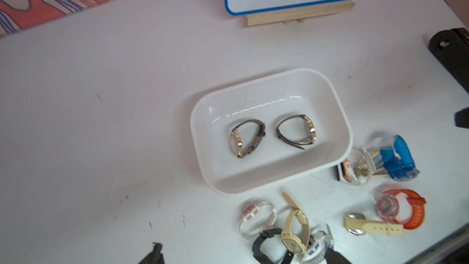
Input: Pretend the robot grabs the storage box at pixel [266, 170] and brings it to the translucent orange plastic watch at pixel [415, 212]. Does the gripper carry it left or right in the frame?
Output: right
Input: To put the storage box at pixel [266, 170] where the cream rubber-strap watch at pixel [381, 227] is, should it go right or left in the photo?
Output: right
Input: With the storage box at pixel [266, 170] as the fixed target, is the translucent orange plastic watch at pixel [415, 212] moved down or up in the image?
Output: up
